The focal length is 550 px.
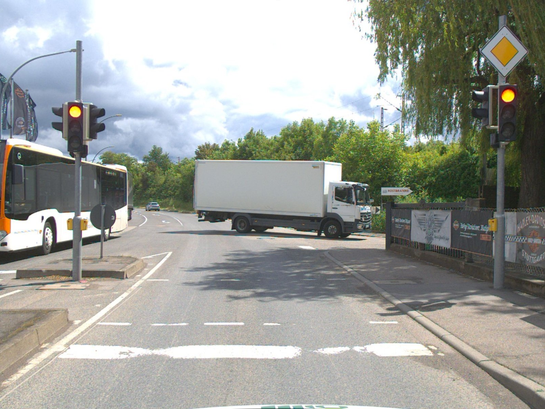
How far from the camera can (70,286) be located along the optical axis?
9.56 meters

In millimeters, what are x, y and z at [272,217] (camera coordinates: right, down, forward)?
(19, 634, 27835)

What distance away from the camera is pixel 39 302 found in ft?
27.0

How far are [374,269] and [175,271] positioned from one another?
4315mm

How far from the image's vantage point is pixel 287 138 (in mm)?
51433

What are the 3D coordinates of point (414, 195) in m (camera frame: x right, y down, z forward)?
(9.44, -0.57, 36.50)

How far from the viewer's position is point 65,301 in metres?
8.50

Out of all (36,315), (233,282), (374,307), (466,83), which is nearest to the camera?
(36,315)

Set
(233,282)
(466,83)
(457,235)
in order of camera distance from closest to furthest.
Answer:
1. (233,282)
2. (457,235)
3. (466,83)

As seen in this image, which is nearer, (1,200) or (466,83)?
(1,200)

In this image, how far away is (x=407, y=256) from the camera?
14486 mm

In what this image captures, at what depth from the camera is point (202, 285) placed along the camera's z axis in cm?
1009

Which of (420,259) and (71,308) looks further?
(420,259)

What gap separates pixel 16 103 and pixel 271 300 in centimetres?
2843

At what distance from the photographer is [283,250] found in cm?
1750

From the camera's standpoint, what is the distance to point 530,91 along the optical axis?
18.4 metres

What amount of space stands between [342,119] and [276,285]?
3237 cm

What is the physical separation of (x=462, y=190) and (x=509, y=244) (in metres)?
27.6

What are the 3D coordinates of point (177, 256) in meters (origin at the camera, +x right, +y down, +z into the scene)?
(-2.66, 1.38, 15.47)

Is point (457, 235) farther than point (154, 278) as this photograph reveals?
Yes

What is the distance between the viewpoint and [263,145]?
56.8 meters

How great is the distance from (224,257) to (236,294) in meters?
5.92

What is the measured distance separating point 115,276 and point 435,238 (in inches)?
290
